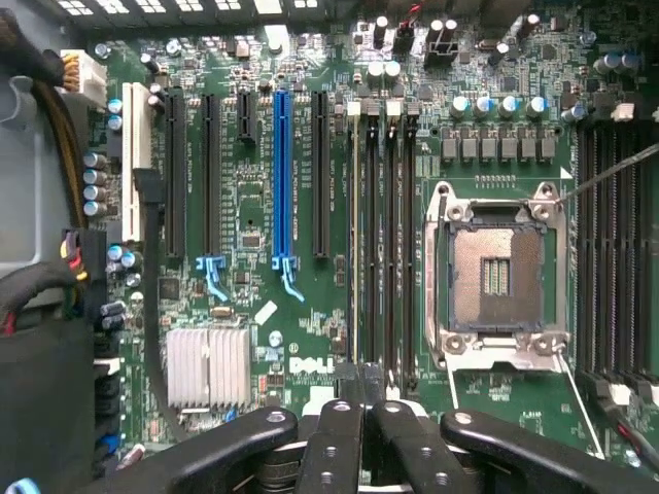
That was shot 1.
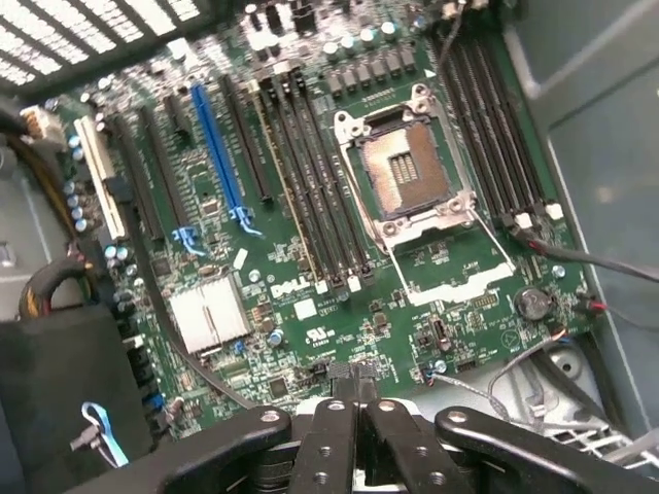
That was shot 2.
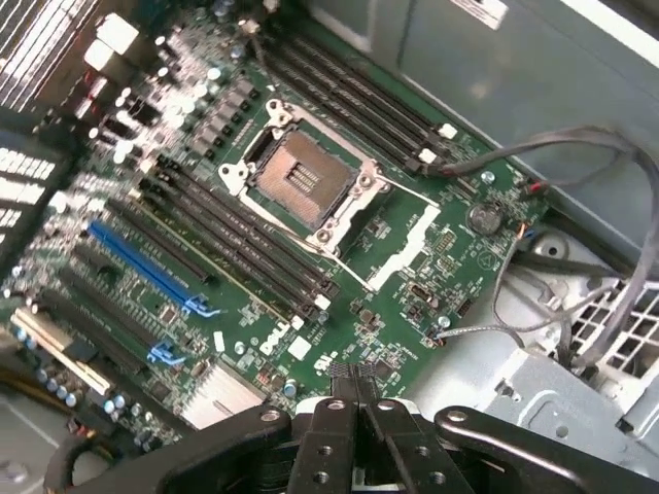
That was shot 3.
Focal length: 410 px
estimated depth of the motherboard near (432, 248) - 27.6 cm
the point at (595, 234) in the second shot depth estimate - 25.0 cm
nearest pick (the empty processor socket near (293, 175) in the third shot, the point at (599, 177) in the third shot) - The point at (599, 177) in the third shot
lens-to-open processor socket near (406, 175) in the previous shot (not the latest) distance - 27.6 cm
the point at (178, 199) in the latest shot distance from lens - 28.6 cm
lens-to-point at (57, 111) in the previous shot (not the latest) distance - 29.2 cm
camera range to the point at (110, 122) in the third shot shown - 27.6 cm
